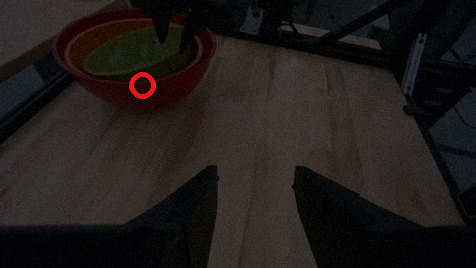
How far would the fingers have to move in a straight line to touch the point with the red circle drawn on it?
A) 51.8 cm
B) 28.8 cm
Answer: B
